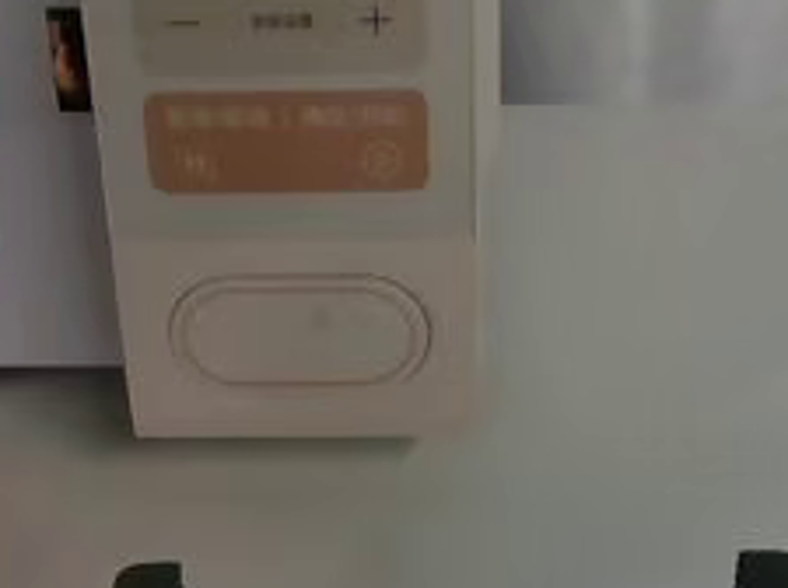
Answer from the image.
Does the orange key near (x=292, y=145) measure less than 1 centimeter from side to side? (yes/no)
no

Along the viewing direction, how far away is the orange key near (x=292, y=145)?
286 millimeters

